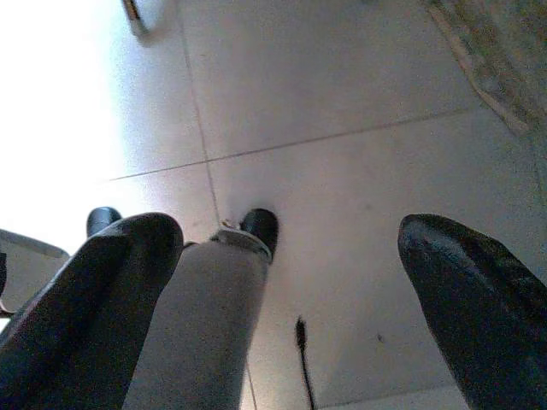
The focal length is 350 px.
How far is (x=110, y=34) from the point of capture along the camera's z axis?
0.609m

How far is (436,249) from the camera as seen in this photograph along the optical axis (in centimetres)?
8.1

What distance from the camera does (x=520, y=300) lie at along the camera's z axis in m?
0.060

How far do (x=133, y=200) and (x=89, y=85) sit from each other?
220mm

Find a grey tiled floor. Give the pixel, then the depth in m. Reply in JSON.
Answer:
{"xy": [342, 129], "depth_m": 0.614}

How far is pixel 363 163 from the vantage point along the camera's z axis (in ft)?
2.031

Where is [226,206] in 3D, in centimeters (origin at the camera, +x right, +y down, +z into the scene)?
(-8.5, 0.7, 62.7)

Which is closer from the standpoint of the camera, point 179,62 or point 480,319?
point 480,319

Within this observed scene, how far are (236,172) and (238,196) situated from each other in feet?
0.146

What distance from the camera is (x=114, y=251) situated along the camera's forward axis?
71 millimetres

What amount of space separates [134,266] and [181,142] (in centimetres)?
57.3

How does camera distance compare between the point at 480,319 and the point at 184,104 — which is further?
the point at 184,104

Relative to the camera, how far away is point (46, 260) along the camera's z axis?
0.405 metres

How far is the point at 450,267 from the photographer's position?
0.249ft

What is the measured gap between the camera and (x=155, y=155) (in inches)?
24.45

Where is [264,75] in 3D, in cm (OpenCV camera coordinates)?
(-1.5, -22.3, 60.6)

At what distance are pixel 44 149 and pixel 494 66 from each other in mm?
827
